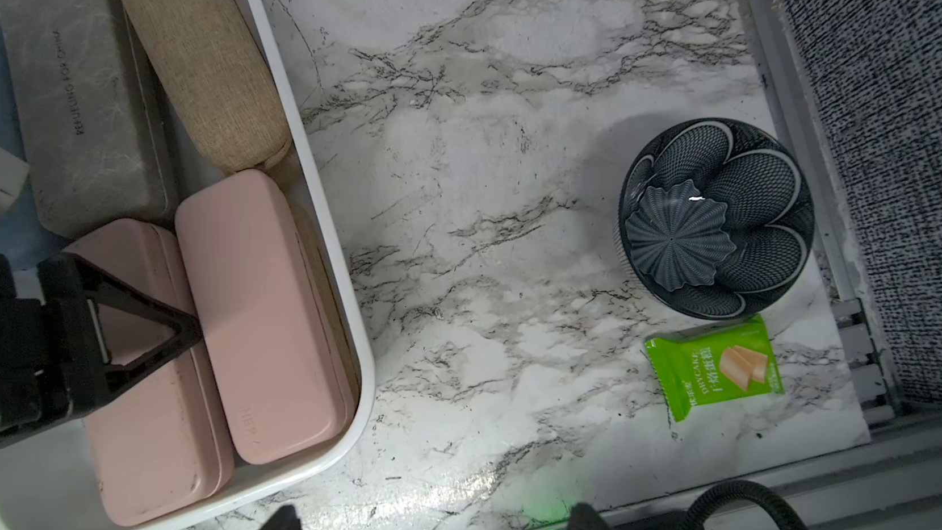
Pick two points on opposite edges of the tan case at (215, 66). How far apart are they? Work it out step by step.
True size ≈ 6.2 cm
Edge pixels: (165, 91), (258, 46)
Size in pixels = sqrt((258 - 165)^2 + (91 - 46)^2) = 103 px
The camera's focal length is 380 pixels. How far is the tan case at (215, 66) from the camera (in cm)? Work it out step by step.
Depth = focal length * true size / size in pixels = 380 * 6.2 / 103 = 22.9 cm
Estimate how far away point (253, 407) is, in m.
0.23
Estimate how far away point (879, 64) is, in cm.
29.1
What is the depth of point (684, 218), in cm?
27.6
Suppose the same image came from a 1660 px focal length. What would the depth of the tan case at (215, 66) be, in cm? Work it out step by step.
Depth = focal length * true size / size in pixels = 1660 * 6.2 / 103 = 99.9 cm
